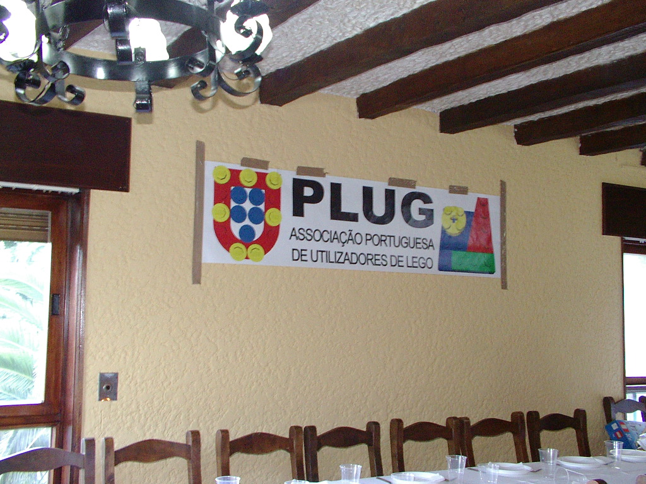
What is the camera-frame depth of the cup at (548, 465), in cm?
363.0
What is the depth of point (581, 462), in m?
3.924
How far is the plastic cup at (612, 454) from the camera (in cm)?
390.6
